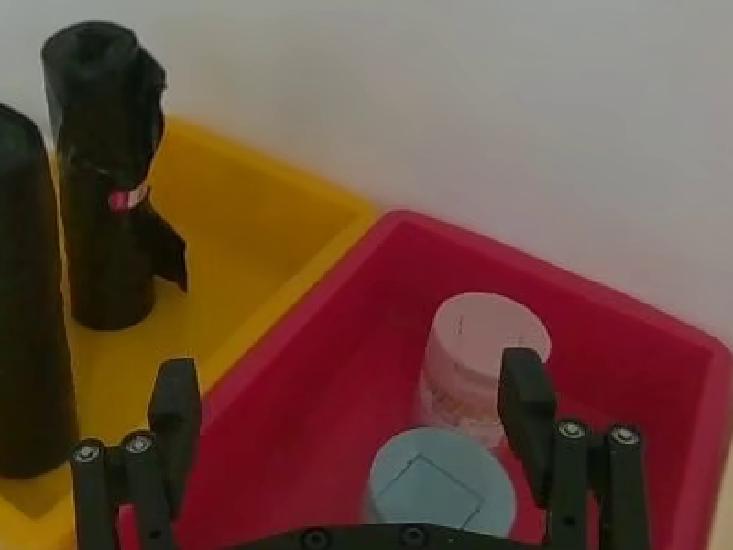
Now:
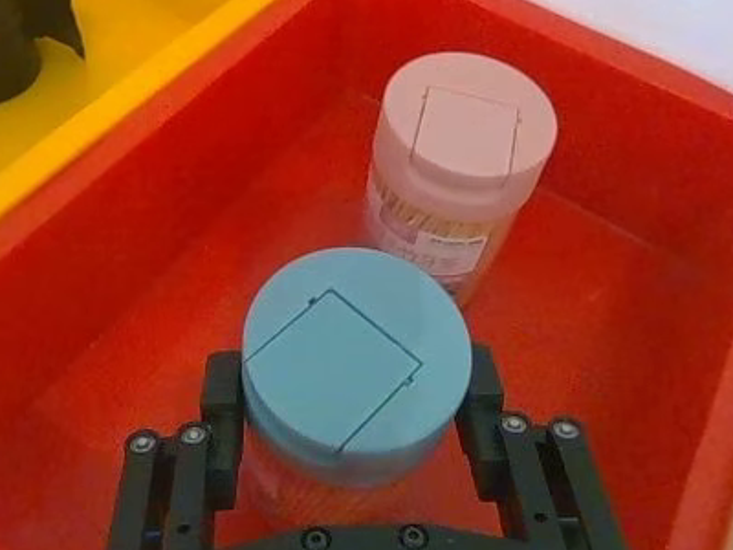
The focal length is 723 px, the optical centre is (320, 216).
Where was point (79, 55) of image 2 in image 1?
[183, 290]
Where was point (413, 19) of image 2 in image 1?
[437, 263]
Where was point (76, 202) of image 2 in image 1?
[234, 401]
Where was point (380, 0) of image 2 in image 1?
[413, 251]
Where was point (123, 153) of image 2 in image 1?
[261, 366]
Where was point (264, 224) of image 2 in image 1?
[337, 418]
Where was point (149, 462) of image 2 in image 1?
on the gripper
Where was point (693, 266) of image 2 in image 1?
[659, 441]
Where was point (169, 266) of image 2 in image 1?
[271, 451]
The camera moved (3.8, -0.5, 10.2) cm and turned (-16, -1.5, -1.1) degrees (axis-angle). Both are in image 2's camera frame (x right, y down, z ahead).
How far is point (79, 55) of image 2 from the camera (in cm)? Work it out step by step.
Match in image 1: (183, 290)
Lens distortion: small
Corrected for the turn = (183, 290) rotated by (16, 1.5, 1.1) degrees = (202, 84)
Parallax in x = 202 − 79 = 123 px
Pixels from centre = 202 − 320 = -118 px
Depth = (focal length × move right − pixels from centre × move ahead) ÷ parallax = (723 × 3.8 − (-118) × 10.2) ÷ 123 = (2747.4 − (-1203.6)) ÷ 123 = 3951 ÷ 123 = 32.1 cm
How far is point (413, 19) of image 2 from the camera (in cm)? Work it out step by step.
Match in image 1: (437, 263)
Lens distortion: small
Corrected for the turn = (437, 263) rotated by (16, 1.5, 1.1) degrees = (460, 61)
Parallax in x = 460 − 413 = 47 px
Pixels from centre = 460 − 320 = 140 px
Depth = (focal length × move right − pixels from centre × move ahead) ÷ parallax = (723 × 3.8 − 140 × 10.2) ÷ 47 = (2747.4 − 1428) ÷ 47 = 1319.4 ÷ 47 = 28.1 cm
